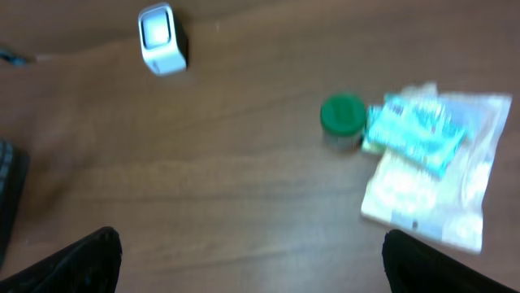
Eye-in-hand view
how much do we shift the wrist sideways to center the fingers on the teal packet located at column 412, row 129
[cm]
21.6 right

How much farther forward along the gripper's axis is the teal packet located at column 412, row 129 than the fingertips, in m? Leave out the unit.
0.276

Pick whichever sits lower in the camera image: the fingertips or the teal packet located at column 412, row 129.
the fingertips

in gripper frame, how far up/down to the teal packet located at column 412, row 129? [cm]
6.1 down

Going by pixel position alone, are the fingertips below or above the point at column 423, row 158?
below

